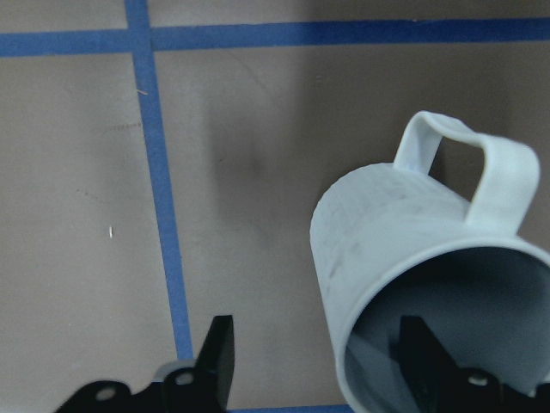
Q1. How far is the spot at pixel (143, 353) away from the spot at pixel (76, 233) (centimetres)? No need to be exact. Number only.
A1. 9

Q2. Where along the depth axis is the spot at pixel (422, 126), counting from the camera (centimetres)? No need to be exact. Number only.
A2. 20

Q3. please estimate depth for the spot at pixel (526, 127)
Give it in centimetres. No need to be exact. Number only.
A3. 20

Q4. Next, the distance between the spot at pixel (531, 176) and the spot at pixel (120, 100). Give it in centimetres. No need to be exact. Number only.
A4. 17

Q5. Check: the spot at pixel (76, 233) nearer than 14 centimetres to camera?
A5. no

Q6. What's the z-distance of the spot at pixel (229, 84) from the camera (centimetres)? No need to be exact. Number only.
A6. 19

